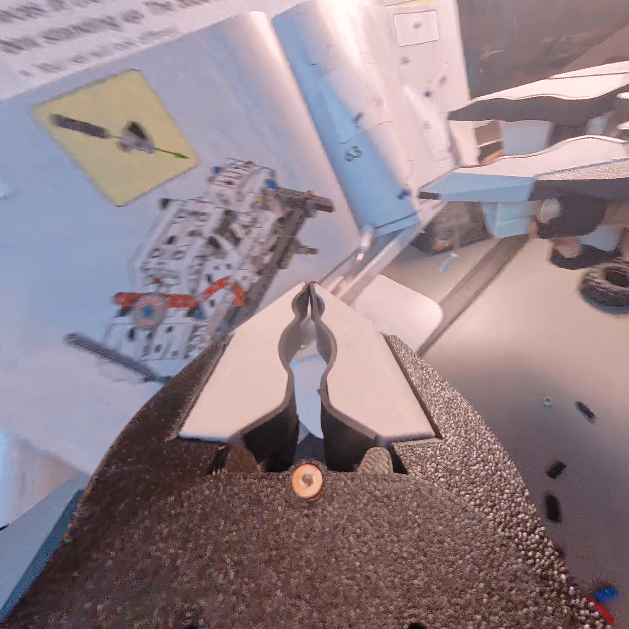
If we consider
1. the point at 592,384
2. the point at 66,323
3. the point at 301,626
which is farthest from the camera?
the point at 592,384

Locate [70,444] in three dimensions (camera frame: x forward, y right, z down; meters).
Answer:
(0.109, -0.101, 0.054)

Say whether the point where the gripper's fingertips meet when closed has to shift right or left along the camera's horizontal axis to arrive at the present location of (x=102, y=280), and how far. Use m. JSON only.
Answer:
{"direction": "left", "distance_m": 0.084}

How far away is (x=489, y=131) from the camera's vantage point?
1.013 feet

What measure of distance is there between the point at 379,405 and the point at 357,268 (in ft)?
0.375

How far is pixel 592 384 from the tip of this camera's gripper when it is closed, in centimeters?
30.6

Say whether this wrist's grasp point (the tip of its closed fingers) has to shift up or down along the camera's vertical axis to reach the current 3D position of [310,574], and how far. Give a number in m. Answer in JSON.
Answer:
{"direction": "down", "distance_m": 0.055}

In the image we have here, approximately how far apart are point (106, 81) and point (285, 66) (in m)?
0.082

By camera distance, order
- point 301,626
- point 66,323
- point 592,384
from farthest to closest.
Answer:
1. point 592,384
2. point 66,323
3. point 301,626

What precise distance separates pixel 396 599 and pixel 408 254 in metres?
0.421

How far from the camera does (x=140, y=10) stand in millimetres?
100

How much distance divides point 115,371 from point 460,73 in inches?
12.66

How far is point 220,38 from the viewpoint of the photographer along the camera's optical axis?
0.112 metres

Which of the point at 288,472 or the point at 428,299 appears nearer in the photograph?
the point at 288,472

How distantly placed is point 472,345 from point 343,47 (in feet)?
0.968

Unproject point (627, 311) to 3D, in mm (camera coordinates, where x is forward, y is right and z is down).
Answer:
(299, 355, -4)

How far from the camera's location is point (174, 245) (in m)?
0.116

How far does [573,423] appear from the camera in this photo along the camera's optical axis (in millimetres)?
243

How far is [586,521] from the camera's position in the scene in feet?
0.667

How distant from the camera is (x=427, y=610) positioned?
0.124 feet

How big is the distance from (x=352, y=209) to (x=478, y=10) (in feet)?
1.595

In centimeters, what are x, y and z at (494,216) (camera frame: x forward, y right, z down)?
(18.7, 12.7, -6.9)

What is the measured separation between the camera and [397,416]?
0.226ft

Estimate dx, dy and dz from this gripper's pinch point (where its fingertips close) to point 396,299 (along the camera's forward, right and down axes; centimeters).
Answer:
(20.7, 11.1, -0.6)

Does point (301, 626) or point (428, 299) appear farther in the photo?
point (428, 299)

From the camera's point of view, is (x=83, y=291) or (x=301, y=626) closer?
(x=301, y=626)

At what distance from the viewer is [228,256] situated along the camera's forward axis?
129 millimetres
